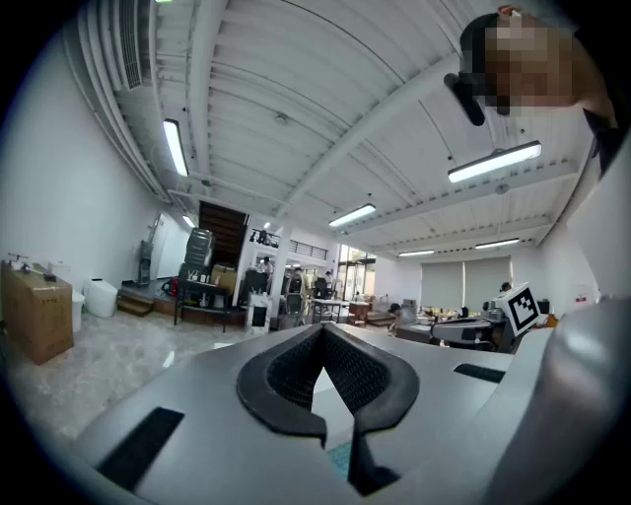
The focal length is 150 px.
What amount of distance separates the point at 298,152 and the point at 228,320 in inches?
130.98

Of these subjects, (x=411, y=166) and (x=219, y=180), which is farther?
(x=219, y=180)

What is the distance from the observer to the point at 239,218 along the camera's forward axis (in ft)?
11.75

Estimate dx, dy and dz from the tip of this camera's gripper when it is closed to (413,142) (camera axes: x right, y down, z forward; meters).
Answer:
(1.069, -1.307, 1.210)

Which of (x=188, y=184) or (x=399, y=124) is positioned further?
(x=188, y=184)

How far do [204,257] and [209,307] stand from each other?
1067mm

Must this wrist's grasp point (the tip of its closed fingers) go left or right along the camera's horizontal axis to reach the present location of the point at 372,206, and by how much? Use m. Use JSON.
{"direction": "right", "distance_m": 0.833}

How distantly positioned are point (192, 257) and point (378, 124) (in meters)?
3.85

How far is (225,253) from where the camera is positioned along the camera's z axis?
158.11 inches

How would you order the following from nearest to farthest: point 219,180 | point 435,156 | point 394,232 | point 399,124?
1. point 399,124
2. point 435,156
3. point 219,180
4. point 394,232

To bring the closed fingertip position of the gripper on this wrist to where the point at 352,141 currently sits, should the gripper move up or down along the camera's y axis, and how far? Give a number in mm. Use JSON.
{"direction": "up", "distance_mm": 1196}

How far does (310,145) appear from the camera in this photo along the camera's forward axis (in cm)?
164.3

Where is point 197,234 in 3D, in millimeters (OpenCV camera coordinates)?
(-2715, -370, 2741)

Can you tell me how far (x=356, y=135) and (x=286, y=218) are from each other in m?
2.73

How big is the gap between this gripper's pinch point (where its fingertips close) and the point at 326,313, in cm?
430.2

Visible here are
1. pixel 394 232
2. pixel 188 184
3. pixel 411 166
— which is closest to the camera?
pixel 411 166

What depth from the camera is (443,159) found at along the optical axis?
1.38 metres

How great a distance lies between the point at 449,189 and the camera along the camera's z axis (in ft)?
6.06

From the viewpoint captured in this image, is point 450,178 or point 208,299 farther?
point 208,299

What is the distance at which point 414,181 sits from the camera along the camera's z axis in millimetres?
1927

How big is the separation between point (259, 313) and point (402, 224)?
3.71 m

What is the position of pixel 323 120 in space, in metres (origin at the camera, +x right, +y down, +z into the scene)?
(0.039, -1.397, 1.293)

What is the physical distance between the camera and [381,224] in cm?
306.9

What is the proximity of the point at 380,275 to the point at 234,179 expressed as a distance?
5.85m

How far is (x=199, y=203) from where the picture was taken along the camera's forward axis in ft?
9.65

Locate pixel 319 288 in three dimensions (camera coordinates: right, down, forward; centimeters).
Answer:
(-0.7, 127.7, 494.0)

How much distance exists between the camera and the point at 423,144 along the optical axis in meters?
1.30
